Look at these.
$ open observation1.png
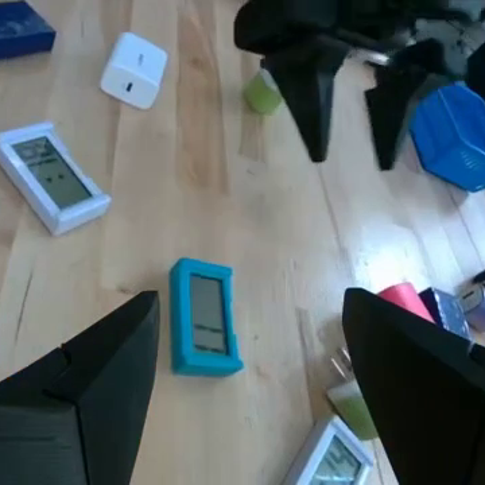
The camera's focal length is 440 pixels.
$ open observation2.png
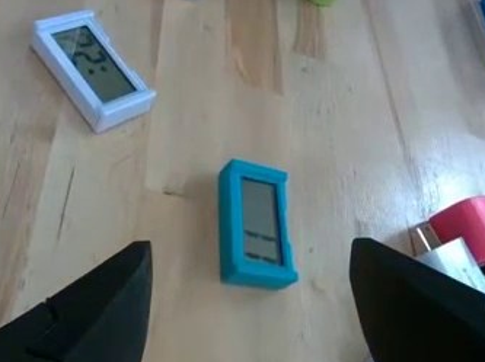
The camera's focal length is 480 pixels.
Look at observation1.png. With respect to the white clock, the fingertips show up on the right side of the frame.
